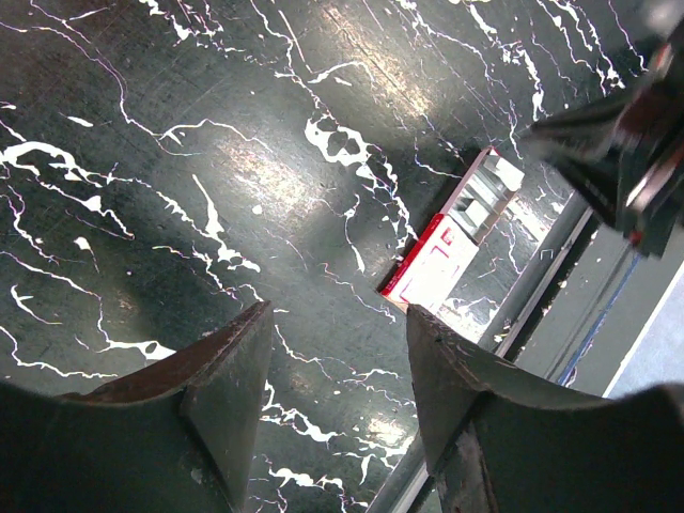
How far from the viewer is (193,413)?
2.92 inches

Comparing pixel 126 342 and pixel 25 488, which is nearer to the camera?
pixel 25 488

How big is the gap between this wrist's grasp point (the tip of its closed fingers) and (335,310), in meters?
0.122

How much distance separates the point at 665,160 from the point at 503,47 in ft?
0.586

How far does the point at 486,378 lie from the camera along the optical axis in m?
0.082

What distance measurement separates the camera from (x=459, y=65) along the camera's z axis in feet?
0.900

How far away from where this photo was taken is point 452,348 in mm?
100

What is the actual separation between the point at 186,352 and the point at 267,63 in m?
0.185

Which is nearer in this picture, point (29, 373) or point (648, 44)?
point (29, 373)

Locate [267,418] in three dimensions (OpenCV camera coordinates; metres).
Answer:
(-0.048, 0.101, 0.265)

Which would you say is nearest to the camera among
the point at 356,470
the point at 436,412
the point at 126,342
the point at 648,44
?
the point at 436,412

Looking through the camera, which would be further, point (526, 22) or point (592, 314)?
point (592, 314)

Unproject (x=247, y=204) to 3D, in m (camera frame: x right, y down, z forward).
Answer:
(-0.055, -0.032, 0.237)

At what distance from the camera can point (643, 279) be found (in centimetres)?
38.3

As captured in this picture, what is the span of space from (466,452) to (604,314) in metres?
0.358

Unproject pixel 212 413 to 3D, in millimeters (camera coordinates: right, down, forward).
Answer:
(-27, 31, 85)

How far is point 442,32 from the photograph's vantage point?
0.871 ft

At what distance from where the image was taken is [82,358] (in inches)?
8.58

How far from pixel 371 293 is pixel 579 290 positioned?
0.199m

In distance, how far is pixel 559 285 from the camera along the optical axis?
346mm

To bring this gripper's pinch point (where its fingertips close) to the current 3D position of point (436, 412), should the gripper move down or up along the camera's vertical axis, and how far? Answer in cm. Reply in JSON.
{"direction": "down", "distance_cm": 1.9}

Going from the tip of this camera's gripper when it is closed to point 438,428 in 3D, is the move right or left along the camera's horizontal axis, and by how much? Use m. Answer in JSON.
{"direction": "right", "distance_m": 0.025}

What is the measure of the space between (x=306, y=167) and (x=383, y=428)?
19.2cm

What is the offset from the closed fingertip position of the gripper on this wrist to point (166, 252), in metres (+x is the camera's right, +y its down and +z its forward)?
(-0.094, -0.023, 0.076)

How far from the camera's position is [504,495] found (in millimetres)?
66

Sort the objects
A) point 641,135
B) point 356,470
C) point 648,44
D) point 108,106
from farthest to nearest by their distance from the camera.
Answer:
point 648,44, point 356,470, point 108,106, point 641,135

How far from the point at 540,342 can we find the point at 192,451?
335 mm
